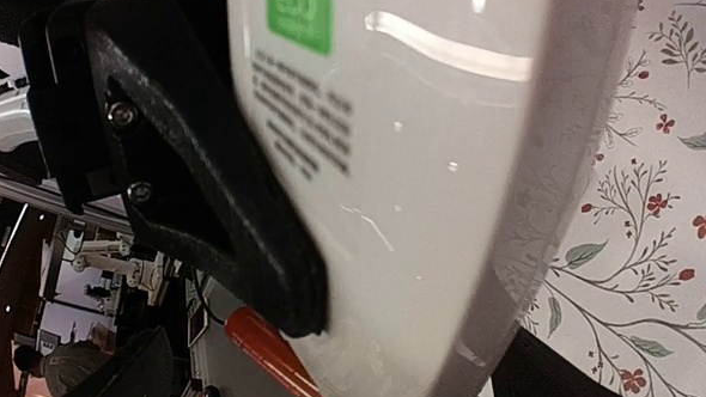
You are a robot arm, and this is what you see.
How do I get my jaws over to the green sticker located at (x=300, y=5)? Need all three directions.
left: 0 centimetres / up: 8 centimetres / back: 2 centimetres
